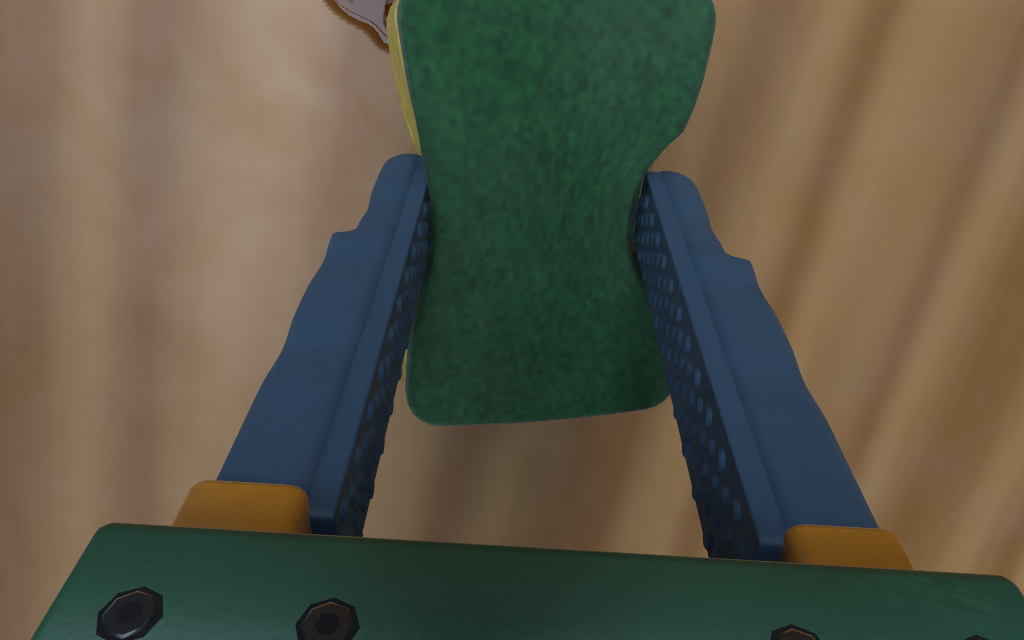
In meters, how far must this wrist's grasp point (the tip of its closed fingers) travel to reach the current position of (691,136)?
0.082

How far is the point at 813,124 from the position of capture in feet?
0.753

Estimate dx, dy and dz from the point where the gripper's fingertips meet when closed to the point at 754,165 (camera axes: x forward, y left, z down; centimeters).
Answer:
(6.5, -7.1, -2.1)

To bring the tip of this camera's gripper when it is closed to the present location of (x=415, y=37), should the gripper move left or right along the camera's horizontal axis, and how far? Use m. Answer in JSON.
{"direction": "left", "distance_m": 0.024}

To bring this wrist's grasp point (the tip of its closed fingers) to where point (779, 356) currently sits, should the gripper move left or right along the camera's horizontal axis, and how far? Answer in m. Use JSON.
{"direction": "right", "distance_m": 0.033}

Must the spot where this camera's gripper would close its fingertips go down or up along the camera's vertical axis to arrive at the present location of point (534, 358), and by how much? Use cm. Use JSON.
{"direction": "down", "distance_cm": 3.6}

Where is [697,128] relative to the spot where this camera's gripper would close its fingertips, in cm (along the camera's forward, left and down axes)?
(5.8, -5.1, -3.1)

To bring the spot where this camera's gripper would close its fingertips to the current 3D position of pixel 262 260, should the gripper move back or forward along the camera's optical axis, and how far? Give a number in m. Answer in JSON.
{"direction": "forward", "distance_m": 0.052}

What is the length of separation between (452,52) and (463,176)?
0.076 ft

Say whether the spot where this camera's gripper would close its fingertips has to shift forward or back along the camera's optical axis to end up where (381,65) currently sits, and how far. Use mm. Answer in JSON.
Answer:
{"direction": "forward", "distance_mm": 38}

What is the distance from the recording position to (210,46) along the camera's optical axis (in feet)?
0.642

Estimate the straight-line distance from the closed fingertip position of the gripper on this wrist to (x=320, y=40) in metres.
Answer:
0.083

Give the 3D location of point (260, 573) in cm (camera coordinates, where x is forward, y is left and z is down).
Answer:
(6.0, 2.1, 2.1)

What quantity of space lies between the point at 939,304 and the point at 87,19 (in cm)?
28.1

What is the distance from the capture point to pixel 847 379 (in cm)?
26.6

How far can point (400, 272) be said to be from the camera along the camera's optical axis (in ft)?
0.393

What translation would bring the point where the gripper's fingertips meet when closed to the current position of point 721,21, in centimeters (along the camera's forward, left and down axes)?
(4.8, -5.6, -6.0)

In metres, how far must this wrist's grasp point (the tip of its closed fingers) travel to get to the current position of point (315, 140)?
0.079

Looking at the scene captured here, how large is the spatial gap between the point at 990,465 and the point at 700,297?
243 mm

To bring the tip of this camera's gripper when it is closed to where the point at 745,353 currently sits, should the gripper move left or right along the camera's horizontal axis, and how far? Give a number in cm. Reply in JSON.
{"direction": "right", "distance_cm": 2.8}
